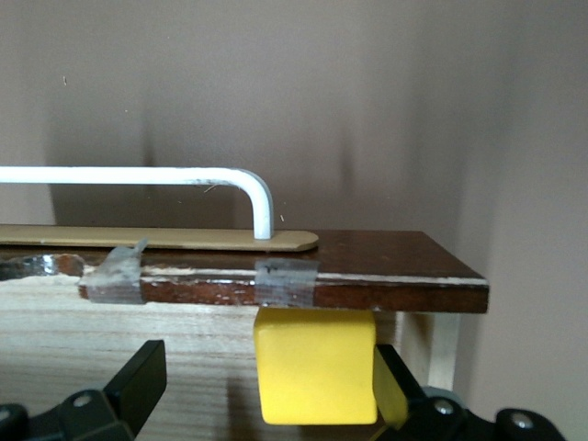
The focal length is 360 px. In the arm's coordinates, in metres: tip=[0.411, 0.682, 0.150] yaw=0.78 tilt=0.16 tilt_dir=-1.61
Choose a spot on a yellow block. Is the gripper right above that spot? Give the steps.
Yellow block: pixel (315, 353)
Going straight down, the gripper lands at: (272, 351)
Gap right in the picture ≈ 0.020 m
Gap up in the picture ≈ 0.011 m
Picture right, in the arm's axes = (cos(yaw), sin(yaw)) = (cos(0.78), sin(0.78)) = (0.711, 0.703)
Picture up, in the arm's axes = (-sin(yaw), cos(yaw)) = (-0.703, 0.711)
Move = gap right × picture right + gap up × picture up = 0.020 × (0.711, 0.703) + 0.011 × (-0.703, 0.711) = (0.006, 0.022) m
Target = tip + move = (0.411, 0.682) + (0.006, 0.022) = (0.417, 0.704) m
Length of the move = √(0.006² + 0.022²) = 0.023 m
Lined up (within 0.02 m)? 0.023 ≥ 0.02, so no
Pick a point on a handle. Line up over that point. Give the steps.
Handle: pixel (248, 181)
Going straight down, the gripper lands at: (272, 351)
Gap right in the picture ≈ -0.009 m
Gap up in the picture ≈ 0.078 m
Picture right, in the arm's axes = (cos(yaw), sin(yaw)) = (cos(0.78), sin(0.78)) = (0.711, 0.703)
Picture up, in the arm's axes = (-sin(yaw), cos(yaw)) = (-0.703, 0.711)
Move = gap right × picture right + gap up × picture up = -0.009 × (0.711, 0.703) + 0.078 × (-0.703, 0.711) = (-0.061, 0.049) m
Target = tip + move = (0.411, 0.682) + (-0.061, 0.049) = (0.350, 0.731) m
Length of the move = √((-0.061)² + 0.049²) = 0.078 m
Lined up before the move (within 0.02 m)? 0.078 ≥ 0.02, so no
